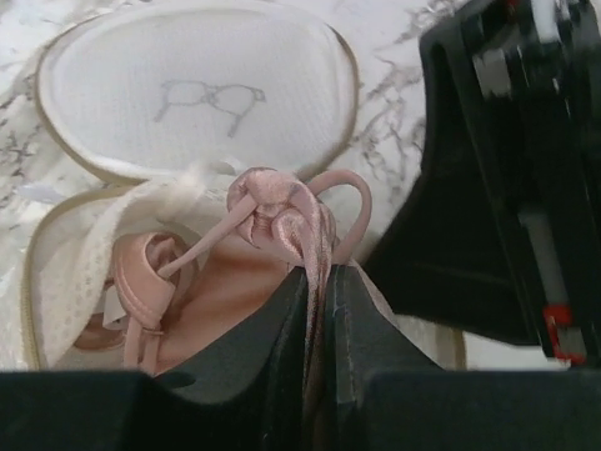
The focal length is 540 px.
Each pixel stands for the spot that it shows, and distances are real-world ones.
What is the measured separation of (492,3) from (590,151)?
0.044 m

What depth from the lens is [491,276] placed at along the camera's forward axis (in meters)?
0.170

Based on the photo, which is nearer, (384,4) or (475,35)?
(475,35)

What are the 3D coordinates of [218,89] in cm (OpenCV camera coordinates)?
(-4.4, -7.4, 29.5)

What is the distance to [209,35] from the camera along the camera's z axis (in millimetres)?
311

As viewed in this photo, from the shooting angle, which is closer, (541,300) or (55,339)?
(541,300)

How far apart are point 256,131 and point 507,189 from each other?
170 millimetres

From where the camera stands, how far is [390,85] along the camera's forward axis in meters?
0.341

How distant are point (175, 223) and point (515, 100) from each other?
0.123m

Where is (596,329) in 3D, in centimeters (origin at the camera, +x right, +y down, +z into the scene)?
(7.8, 2.8, 13.7)

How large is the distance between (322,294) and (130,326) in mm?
93

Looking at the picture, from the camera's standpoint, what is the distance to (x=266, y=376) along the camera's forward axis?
0.250 feet

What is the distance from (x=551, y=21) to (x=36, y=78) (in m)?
0.283

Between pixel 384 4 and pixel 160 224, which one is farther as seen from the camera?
pixel 384 4

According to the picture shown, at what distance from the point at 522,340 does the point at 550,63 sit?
3.48 inches

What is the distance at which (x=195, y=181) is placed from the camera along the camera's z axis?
0.194 meters

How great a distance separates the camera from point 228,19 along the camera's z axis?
12.50 inches

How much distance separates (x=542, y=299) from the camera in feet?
0.480

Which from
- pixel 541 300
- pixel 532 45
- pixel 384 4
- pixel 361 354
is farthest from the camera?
pixel 384 4

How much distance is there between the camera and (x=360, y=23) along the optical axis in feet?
1.145

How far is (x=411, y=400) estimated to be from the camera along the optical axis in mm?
32

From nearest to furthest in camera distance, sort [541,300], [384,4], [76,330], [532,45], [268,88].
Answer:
[532,45] → [541,300] → [76,330] → [268,88] → [384,4]

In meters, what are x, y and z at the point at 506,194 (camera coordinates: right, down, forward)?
(0.055, -0.008, 0.139)
